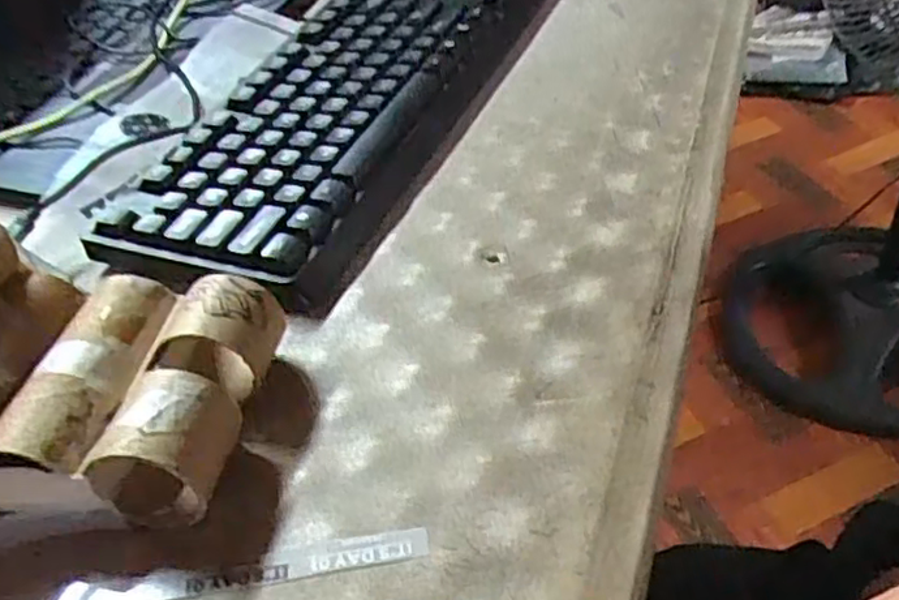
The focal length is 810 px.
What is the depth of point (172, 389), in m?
0.305
